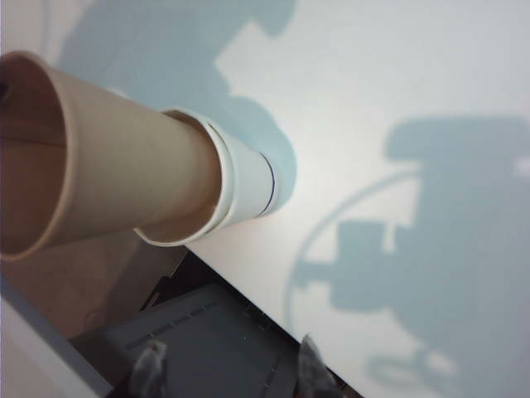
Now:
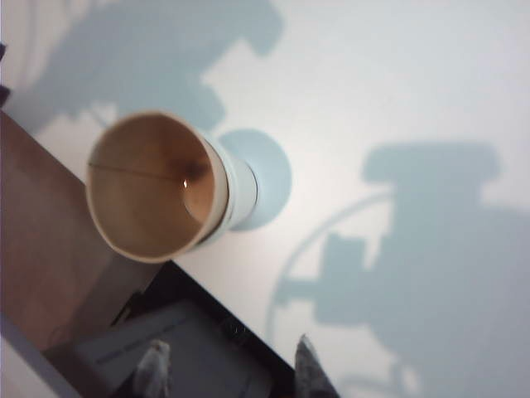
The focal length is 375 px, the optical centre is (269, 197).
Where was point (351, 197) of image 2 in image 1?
[369, 178]
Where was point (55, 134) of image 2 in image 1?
hidden
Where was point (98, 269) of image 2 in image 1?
[126, 255]
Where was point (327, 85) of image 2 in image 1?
[340, 60]
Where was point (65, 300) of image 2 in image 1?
[98, 286]
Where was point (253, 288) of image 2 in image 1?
[270, 274]
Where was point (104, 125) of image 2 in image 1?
hidden
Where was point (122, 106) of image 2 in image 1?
[132, 93]
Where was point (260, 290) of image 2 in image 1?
[277, 276]
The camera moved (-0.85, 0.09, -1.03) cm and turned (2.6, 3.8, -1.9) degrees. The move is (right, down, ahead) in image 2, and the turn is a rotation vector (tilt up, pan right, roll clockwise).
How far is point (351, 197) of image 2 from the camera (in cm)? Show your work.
Match in image 1: (369, 178)
Lens distortion: small
Without the rotation = (369, 178) rotated by (-2.6, -3.8, 1.9) degrees = (343, 198)
Disparity in x = 343 - 351 = -8 px, too small to triangulate
Depth ≈ 29.0 cm
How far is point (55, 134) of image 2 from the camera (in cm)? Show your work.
Match in image 1: hidden, so can't triangulate
Depth ≈ 35.3 cm
